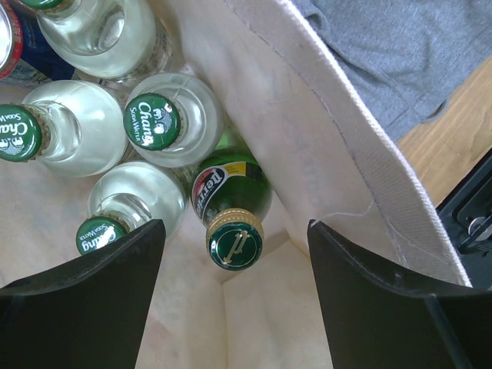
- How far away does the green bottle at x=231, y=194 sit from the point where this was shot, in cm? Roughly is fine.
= 18
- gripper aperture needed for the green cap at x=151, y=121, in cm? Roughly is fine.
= 3
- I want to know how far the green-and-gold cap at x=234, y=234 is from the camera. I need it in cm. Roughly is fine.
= 14
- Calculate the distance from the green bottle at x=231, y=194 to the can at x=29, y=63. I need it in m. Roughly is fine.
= 0.15
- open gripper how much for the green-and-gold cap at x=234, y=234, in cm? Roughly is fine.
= 3
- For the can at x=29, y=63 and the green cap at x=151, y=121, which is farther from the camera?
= can
